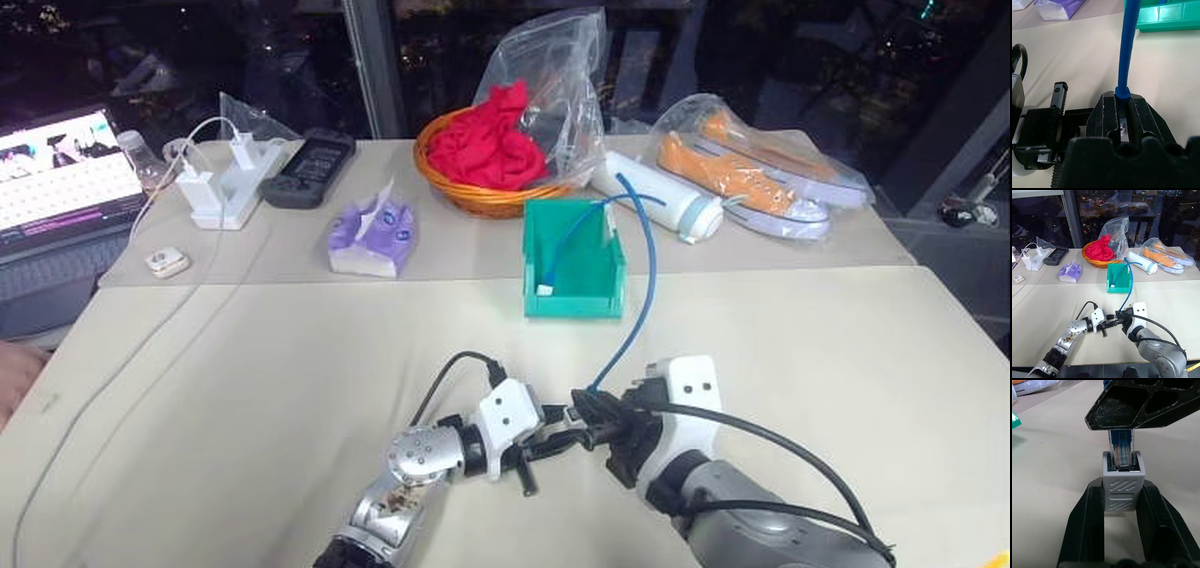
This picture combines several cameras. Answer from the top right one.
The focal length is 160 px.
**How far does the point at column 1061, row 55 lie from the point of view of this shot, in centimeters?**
Somewhere near 27.5 cm.

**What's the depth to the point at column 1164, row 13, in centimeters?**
18.1 cm or so.

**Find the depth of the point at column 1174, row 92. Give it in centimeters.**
Close to 16.0 cm.

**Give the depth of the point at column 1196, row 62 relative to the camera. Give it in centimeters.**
The camera is 17.0 cm from the point at column 1196, row 62.

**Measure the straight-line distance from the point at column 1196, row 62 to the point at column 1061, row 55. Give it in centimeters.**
It comes to 21.0 cm.

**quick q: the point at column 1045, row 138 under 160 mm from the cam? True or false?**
True.

